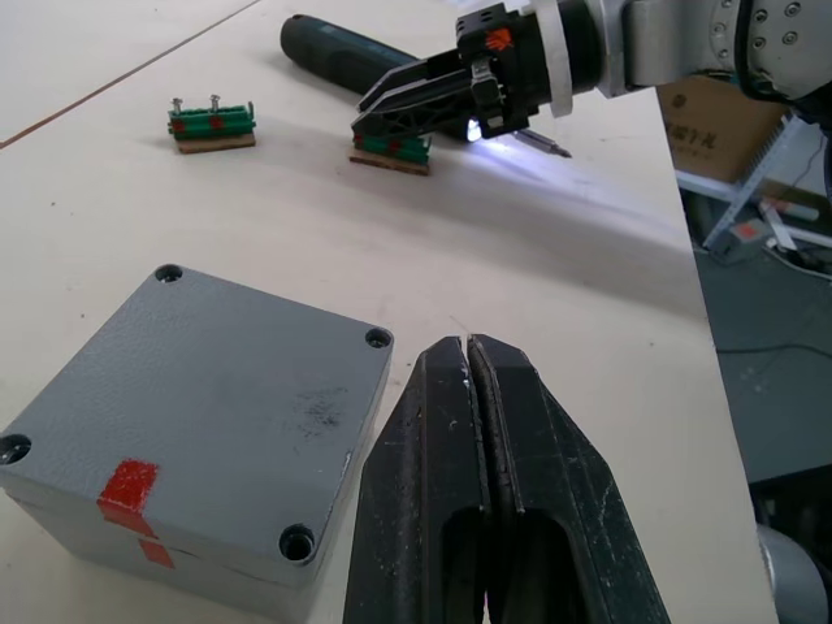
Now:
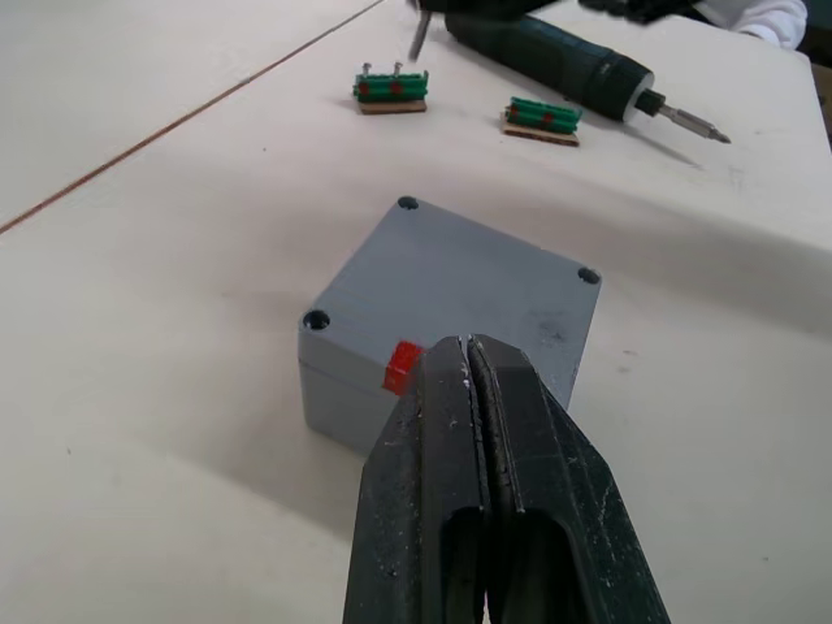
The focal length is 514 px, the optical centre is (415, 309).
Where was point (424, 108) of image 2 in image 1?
[253, 142]
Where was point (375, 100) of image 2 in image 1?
[193, 137]
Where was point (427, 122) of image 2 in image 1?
[255, 158]
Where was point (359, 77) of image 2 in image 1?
[171, 113]
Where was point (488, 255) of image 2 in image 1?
[258, 329]
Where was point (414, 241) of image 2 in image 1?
[166, 322]
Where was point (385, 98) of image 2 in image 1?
[205, 134]
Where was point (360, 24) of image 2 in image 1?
[188, 52]
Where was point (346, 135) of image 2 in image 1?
[157, 180]
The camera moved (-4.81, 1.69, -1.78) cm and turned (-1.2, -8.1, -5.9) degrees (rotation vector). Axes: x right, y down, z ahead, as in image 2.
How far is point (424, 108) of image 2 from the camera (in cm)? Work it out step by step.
In image 1: (253, 142)
Lens distortion: small
Without the rotation = (253, 142) rotated by (1.2, 8.1, 5.9) degrees = (347, 124)
Shift in x = 347 - 424 = -77 px
Pixels from centre = 347 - 415 = -68 px
Depth = (focal length * move right - pixels from centre * move ahead) / shift = (514 * (-4.81) - (-68) * (-1.78)) / (-77) = (-2472.34 - 121.04) / (-77) = -2593.38 / (-77) = 33.7 cm
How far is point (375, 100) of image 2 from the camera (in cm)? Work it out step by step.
In image 1: (193, 137)
Lens distortion: small
Without the rotation = (193, 137) rotated by (1.2, 8.1, 5.9) degrees = (292, 116)
Shift in x = 292 - 375 = -83 px
Pixels from centre = 292 - 415 = -123 px
Depth = (focal length * move right - pixels from centre * move ahead) / shift = (514 * (-4.81) - (-123) * (-1.78)) / (-83) = (-2472.34 - 218.94) / (-83) = -2691.28 / (-83) = 32.4 cm
